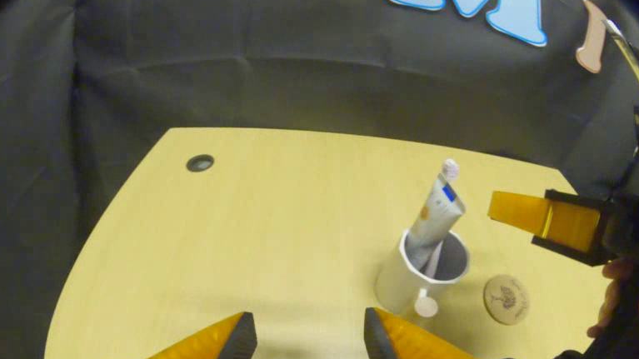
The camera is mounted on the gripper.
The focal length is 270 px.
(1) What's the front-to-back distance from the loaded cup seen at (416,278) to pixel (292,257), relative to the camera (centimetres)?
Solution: 11.2 centimeters.
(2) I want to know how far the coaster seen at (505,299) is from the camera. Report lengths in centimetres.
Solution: 29.5 centimeters.
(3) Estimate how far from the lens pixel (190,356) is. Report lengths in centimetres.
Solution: 7.9 centimeters.
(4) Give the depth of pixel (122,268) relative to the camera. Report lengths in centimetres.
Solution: 28.4 centimeters.
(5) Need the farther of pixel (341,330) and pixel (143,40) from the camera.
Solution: Pixel (143,40).
